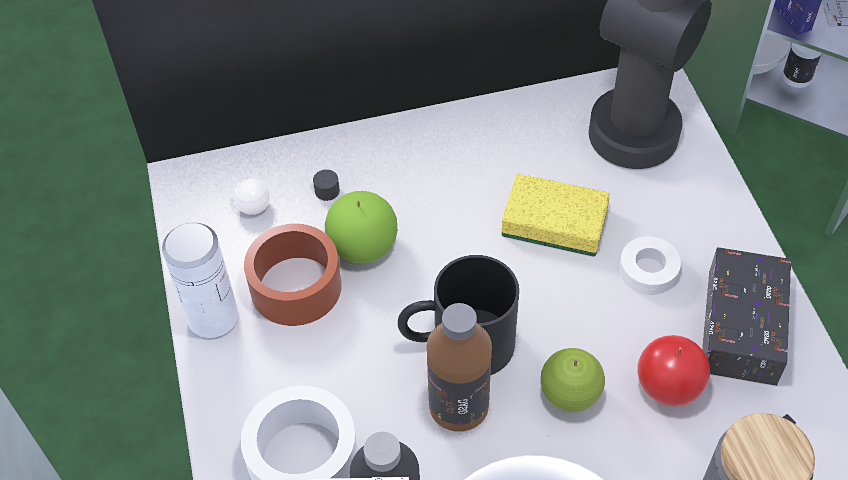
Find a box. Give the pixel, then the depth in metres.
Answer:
[747, 316], 1.115 metres

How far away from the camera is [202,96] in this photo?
53.37 inches

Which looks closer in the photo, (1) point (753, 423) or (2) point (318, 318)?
(1) point (753, 423)

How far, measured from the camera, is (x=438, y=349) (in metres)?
1.009

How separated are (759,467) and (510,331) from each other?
0.271 m

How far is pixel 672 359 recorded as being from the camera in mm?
1069

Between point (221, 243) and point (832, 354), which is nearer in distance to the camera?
point (832, 354)

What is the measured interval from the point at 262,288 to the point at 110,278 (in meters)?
1.255

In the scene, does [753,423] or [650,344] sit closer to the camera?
[753,423]

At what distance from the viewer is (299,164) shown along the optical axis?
130.2 centimetres

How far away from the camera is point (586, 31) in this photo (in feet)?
4.703

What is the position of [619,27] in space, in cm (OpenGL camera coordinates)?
(19.8, 21.5, -115.3)

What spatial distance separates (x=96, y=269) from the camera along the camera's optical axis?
2.320 metres

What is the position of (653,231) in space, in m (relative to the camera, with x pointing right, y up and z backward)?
(0.249, 0.009, -1.234)

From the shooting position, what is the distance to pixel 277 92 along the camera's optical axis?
4.533 ft

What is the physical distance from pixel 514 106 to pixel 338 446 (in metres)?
0.499

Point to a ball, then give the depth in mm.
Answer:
(251, 196), 1230 mm

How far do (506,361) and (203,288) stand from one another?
0.305 metres

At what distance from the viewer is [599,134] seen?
50.22 inches
